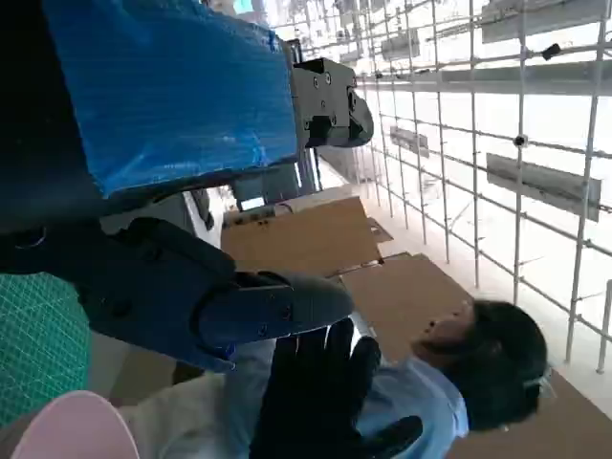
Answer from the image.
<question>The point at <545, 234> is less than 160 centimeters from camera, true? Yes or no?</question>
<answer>no</answer>
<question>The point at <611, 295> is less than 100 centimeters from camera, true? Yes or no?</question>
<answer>no</answer>
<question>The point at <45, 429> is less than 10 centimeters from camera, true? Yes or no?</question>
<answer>no</answer>
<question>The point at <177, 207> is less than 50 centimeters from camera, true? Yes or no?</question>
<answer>no</answer>
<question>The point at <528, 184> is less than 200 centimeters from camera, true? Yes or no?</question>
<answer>no</answer>
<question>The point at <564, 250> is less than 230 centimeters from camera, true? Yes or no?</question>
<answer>no</answer>
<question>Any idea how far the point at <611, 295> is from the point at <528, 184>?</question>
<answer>approximately 102 centimeters</answer>
